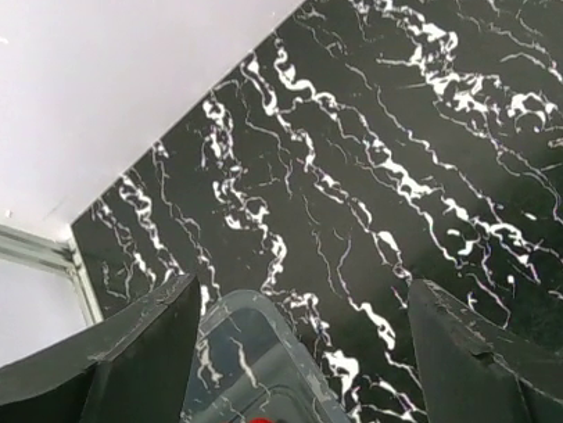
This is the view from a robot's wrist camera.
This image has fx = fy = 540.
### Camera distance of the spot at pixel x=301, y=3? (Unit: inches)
Its depth is about 27.8 inches.

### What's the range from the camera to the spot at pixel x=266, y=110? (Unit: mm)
672 millimetres.

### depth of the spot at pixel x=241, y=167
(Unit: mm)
Somewhere near 661 millimetres.

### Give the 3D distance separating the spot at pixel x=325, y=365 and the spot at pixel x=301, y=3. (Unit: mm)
Roughly 459 millimetres in a straight line.

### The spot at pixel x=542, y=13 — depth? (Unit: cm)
Roughly 52.8 centimetres from the viewpoint.

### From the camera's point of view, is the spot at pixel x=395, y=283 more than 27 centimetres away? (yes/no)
yes

